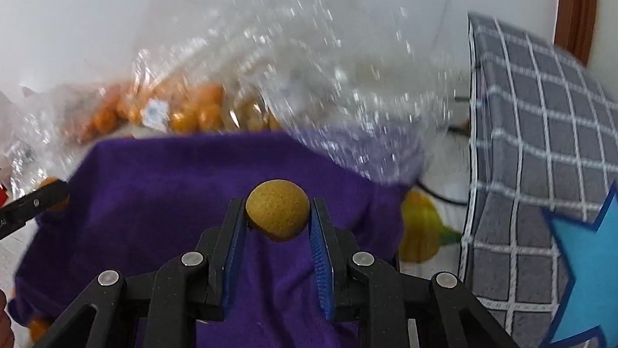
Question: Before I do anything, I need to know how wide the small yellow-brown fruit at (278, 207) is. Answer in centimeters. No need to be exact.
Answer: 3

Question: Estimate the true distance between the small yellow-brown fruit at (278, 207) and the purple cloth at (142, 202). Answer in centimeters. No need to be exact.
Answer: 20

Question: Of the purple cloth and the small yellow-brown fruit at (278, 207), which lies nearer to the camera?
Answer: small yellow-brown fruit

